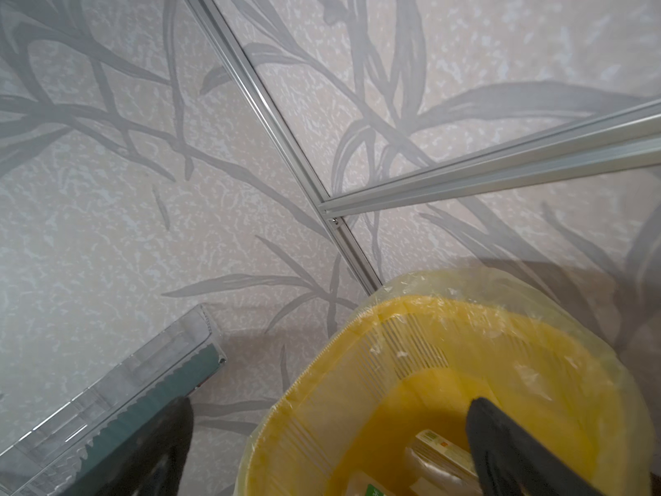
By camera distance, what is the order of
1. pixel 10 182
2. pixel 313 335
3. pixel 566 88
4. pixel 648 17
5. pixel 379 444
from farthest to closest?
pixel 313 335
pixel 10 182
pixel 379 444
pixel 566 88
pixel 648 17

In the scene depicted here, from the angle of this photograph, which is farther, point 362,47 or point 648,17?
point 362,47

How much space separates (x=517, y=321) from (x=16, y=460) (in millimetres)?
679

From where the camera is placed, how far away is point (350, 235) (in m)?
0.607

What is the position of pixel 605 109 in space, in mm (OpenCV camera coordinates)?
(196, -92, 204)

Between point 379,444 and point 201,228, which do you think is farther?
point 201,228

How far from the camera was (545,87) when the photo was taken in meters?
0.222

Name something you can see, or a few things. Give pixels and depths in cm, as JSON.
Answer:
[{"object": "pale-labelled bottle", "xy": [441, 447], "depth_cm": 33.4}]

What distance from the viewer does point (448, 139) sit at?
30.9 centimetres

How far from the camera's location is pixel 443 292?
286mm

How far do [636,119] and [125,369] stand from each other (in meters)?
0.655

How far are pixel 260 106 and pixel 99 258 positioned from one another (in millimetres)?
367

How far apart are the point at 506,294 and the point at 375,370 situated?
0.578 ft

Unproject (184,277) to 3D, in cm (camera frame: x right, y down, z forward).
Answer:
(-26.2, 5.0, 49.6)

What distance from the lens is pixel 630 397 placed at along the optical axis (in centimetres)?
14.4

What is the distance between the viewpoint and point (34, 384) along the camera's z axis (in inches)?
16.08

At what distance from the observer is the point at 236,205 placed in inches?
20.95

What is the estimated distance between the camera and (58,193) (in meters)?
0.416
